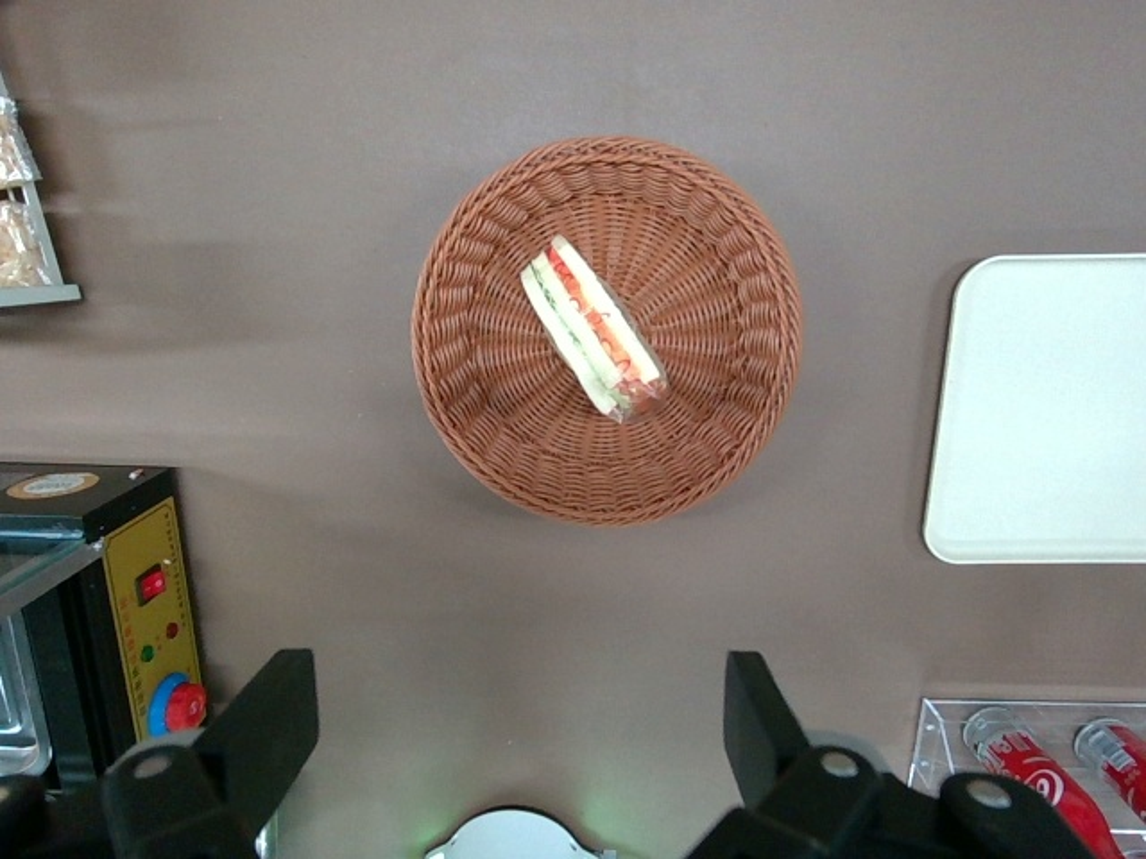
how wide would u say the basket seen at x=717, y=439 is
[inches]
Around 11.5 in.

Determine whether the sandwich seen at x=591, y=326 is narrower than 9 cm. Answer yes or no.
Yes.

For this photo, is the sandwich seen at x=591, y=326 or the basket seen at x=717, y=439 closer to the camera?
The sandwich.

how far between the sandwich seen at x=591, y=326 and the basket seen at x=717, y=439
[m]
Around 0.153 m.

